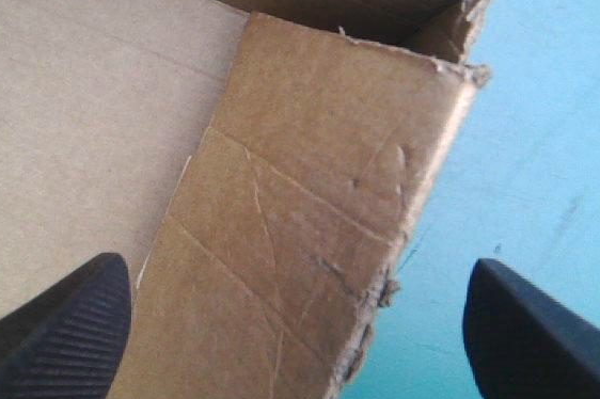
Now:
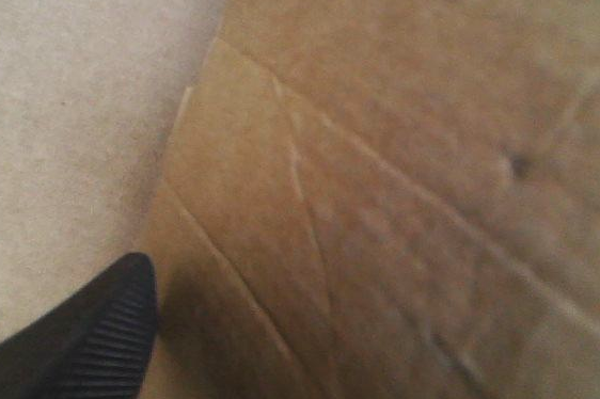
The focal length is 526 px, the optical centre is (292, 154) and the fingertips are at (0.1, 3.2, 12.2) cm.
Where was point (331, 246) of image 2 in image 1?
[276, 233]
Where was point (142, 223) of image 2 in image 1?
[154, 245]
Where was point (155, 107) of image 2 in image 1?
[171, 172]
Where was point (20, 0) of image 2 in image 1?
[86, 104]
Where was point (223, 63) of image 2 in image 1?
[214, 141]
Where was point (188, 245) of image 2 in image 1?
[186, 251]
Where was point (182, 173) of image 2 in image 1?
[183, 208]
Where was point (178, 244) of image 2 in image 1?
[180, 252]
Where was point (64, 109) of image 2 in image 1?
[110, 174]
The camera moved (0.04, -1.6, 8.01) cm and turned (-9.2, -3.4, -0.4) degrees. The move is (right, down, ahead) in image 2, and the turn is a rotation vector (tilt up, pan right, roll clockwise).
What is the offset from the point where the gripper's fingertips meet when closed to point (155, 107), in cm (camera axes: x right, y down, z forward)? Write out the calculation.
Match in image 1: (171, 172)
Lens distortion: small
Without the rotation = (171, 172) rotated by (9.2, 3.4, 0.4) degrees = (203, 87)
Parallax in x = 203 - 155 = 48 px
Pixels from centre = 203 - 292 = -89 px
Depth = (focal length * move right - pixels from centre * move ahead) / parallax = (526 * 0.04 - (-89) * 8.01) / 48 = (21.04 - (-712.89)) / 48 = 733.93 / 48 = 15.3 cm
Right of the camera = (x - centre x) * depth / focal length = (155 - 292) * 15.3 / 526 = -4.0 cm
Down from the camera = (y - centre y) * depth / focal length = (107 - 154) * 15.3 / 526 = -1.4 cm
Offset = (right, down, depth) - fingertips = (-4.0, -1.4, 15.3) - (0.1, 3.2, 12.2) = (-4.1, -4.6, 3.1) cm
Would the fingertips close on that exact spot? no
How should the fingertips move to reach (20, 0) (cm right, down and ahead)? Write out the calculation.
Match in image 1: (86, 104)
Lens distortion: small
Without the rotation = (86, 104) rotated by (9.2, 3.4, 0.4) degrees = (117, 17)
Parallax in x = 117 - 20 = 97 px
Pixels from centre = 117 - 292 = -175 px
Depth = (focal length * move right - pixels from centre * move ahead) / parallax = (526 * 0.04 - (-175) * 8.01) / 97 = (21.04 - (-1401.75)) / 97 = 1422.79 / 97 = 14.7 cm
Right of the camera ≈ -7.5 cm
Down from the camera ≈ -4.2 cm
Offset = (right, down, depth) - fingertips = (-7.5, -4.2, 14.7) - (0.1, 3.2, 12.2) = (-7.6, -7.4, 2.5) cm
Would the fingertips close on that exact spot? no
